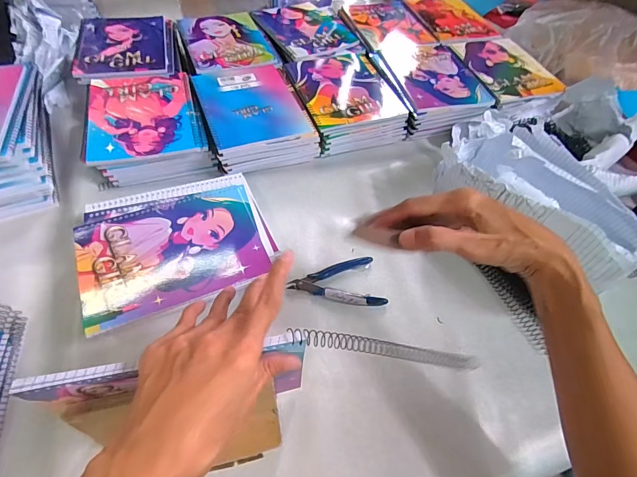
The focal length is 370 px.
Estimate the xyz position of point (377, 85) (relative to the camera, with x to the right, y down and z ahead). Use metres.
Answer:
(0.104, -0.271, 0.656)

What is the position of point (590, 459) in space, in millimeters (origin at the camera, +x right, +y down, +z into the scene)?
(207, 168, 282)

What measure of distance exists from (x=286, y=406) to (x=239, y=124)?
40.4cm

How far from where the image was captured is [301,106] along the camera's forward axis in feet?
1.978

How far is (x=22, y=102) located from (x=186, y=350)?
0.485m

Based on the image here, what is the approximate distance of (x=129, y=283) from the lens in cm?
39.7

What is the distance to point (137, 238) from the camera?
435 millimetres

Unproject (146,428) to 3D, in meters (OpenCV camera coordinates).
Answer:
(-0.096, 0.107, 0.207)

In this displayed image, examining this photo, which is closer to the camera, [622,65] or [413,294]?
[413,294]

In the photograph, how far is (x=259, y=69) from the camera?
0.667 m

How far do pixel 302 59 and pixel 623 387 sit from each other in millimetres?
667

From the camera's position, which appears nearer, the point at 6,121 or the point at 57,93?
the point at 6,121

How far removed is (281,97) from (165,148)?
0.689ft

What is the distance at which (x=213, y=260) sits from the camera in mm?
423

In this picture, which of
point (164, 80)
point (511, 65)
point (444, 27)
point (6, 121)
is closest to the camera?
point (6, 121)

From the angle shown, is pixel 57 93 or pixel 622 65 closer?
pixel 57 93

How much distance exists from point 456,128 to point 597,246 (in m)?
0.335

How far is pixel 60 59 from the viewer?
0.670 metres

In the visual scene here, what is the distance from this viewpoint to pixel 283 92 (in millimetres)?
626

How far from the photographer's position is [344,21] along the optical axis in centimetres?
80.2

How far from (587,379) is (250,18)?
32.73 inches

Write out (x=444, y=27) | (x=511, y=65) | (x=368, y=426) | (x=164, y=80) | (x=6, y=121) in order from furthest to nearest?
(x=444, y=27) > (x=511, y=65) > (x=164, y=80) > (x=6, y=121) > (x=368, y=426)

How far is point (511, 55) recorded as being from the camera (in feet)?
2.459
